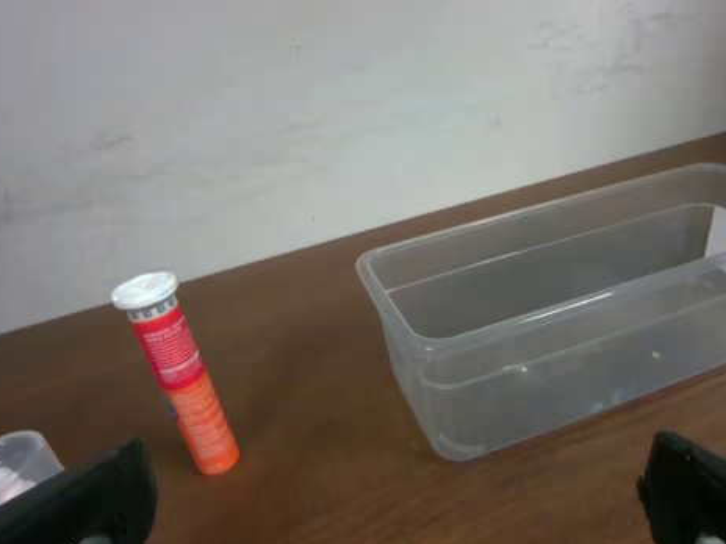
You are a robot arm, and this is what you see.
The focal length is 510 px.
[INFO] L/R offset to the box @ (560, 305): Right 9 centimetres
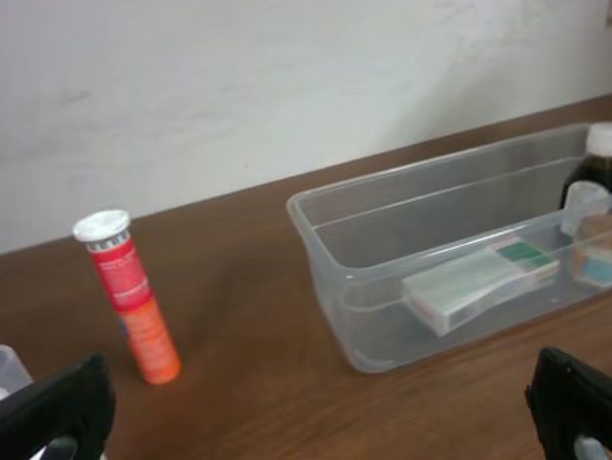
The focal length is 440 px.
[INFO] L/R offset to the small jar @ (601, 254): Right 22 centimetres
